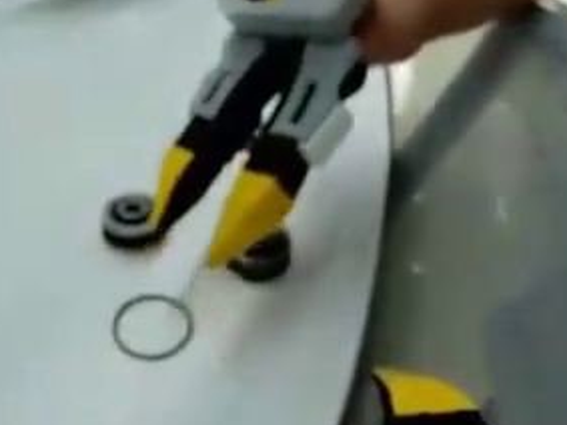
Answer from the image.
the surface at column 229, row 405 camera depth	7.8 inches
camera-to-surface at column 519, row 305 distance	9.2 inches
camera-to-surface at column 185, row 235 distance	11.0 inches
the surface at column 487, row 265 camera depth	10.4 inches
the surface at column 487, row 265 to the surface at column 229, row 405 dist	7.4 inches
